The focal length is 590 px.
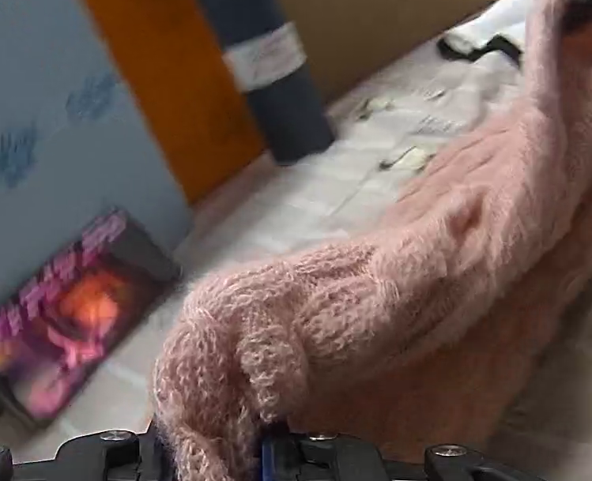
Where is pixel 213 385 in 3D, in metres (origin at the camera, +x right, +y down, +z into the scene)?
(-0.016, 0.029, 0.113)

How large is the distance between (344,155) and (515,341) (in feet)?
1.029

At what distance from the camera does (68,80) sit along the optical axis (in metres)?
0.394

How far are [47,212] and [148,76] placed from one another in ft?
0.546

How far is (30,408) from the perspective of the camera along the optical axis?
0.315 metres

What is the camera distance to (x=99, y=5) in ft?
1.442

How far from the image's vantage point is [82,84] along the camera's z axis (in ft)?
1.325

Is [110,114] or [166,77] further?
[166,77]

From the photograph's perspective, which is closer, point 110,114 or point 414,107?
point 110,114

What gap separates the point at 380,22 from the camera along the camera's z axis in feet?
2.171

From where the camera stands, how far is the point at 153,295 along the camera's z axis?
39.6 centimetres

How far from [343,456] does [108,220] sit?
34.2 cm

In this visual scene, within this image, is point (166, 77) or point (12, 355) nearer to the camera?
point (12, 355)

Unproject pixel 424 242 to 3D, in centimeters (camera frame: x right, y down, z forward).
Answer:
(3.3, 0.0, 14.8)

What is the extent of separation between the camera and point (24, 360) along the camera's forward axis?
32.6 centimetres

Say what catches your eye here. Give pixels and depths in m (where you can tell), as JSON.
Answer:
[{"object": "pink cable-knit sweater", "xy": [459, 261]}, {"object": "small glowing picture card", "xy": [72, 324], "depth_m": 0.355}]

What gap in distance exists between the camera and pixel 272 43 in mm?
483
